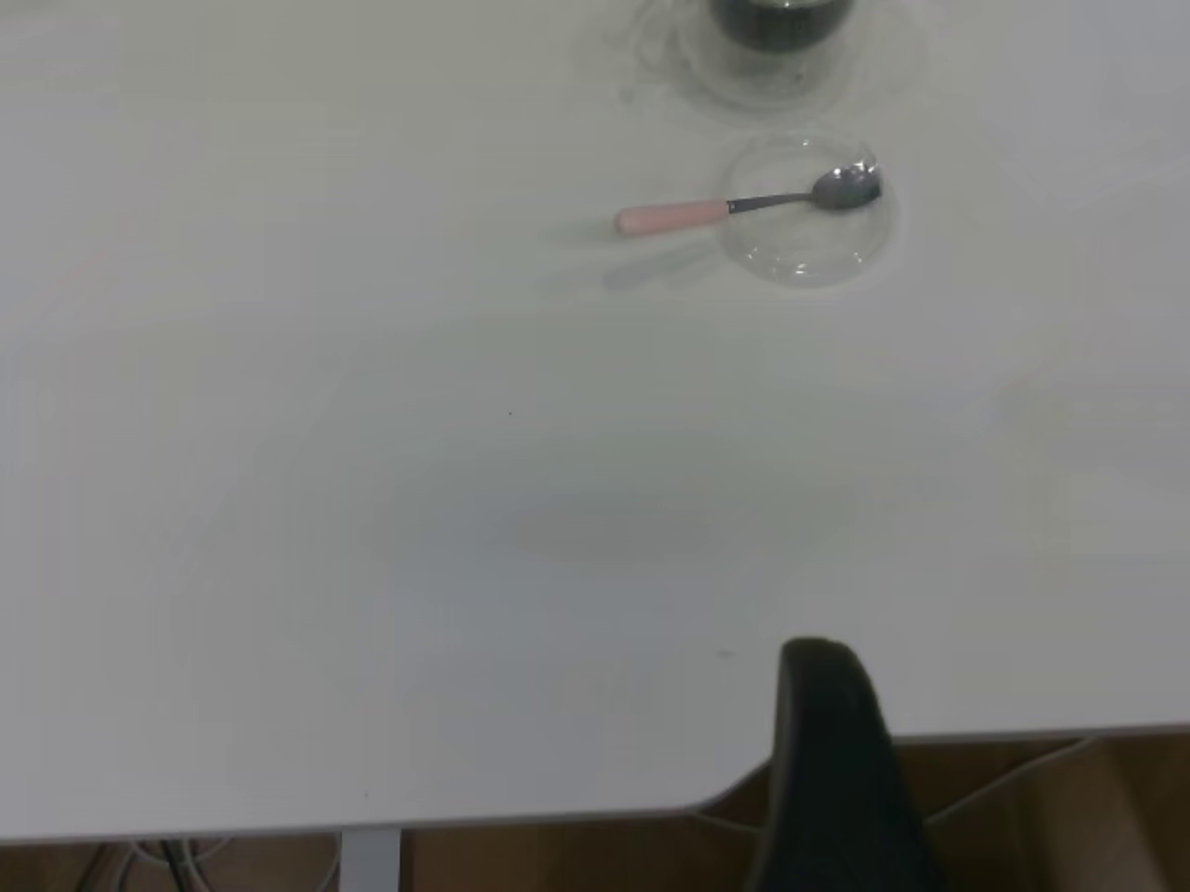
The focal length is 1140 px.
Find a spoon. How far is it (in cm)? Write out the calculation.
Position in the image: (848, 186)
Edge pixels: (621, 232), (880, 181)
Size in pixels = sqrt((880 - 621)**2 + (232 - 181)**2) = 264 px
Actual size ~ 13.0 cm
Distance from the camera = focal length * actual size / size in pixels = 1140 * 13.0 / 264 = 56.1 cm
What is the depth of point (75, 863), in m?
1.196
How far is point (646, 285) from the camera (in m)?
0.551
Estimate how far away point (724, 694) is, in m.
0.466
